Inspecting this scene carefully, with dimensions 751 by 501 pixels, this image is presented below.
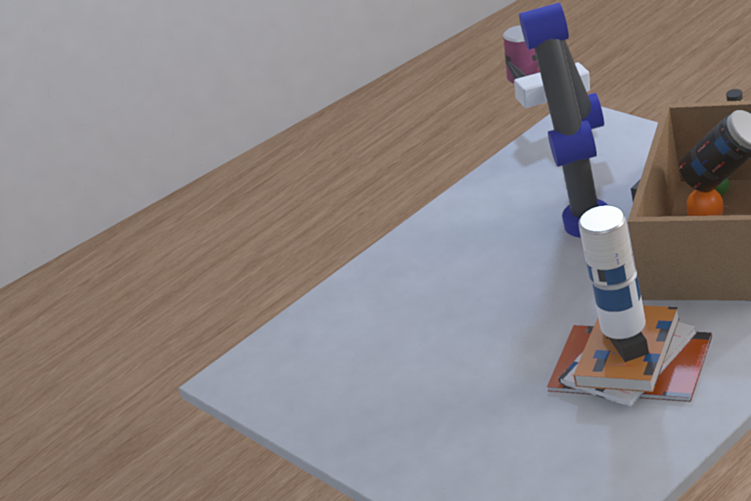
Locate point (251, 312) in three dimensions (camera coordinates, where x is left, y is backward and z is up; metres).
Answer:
(0.361, -4.596, -0.181)

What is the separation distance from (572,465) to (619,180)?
806 millimetres

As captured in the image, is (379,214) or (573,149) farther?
(379,214)

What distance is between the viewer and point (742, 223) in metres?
2.624

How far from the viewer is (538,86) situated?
10.542 ft

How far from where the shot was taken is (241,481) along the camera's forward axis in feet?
13.105

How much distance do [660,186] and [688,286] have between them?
23.3 cm

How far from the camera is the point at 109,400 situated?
4.410 metres

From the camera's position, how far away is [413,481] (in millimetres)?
2545

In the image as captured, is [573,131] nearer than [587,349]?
No

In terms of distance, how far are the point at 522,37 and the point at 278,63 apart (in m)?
2.121

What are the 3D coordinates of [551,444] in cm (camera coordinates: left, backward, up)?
(-28.4, -253.9, -31.1)

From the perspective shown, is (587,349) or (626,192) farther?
(626,192)

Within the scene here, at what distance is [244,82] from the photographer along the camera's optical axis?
529.1 cm

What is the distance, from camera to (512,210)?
3.119m

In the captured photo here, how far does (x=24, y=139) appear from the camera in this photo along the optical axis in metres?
4.903

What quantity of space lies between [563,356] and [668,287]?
0.749ft
